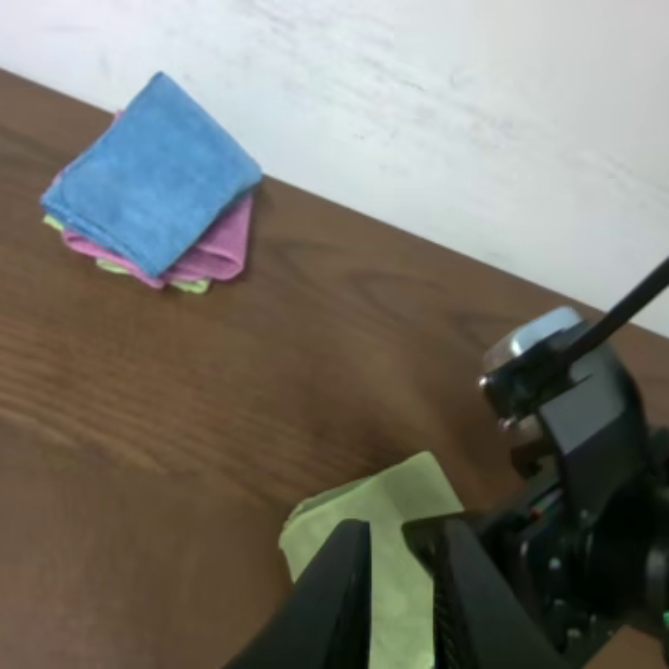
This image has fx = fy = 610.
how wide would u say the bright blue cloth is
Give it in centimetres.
around 13.6 cm
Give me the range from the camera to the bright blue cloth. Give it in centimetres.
around 47.0 cm
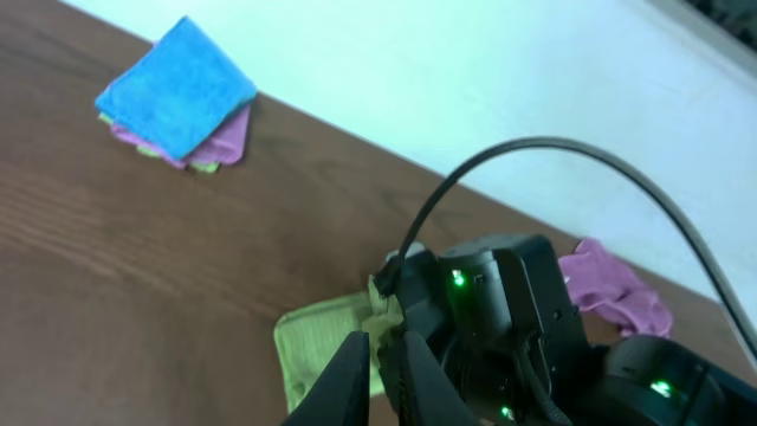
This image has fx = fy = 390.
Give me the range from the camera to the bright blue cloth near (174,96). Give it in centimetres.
around 42.8 cm
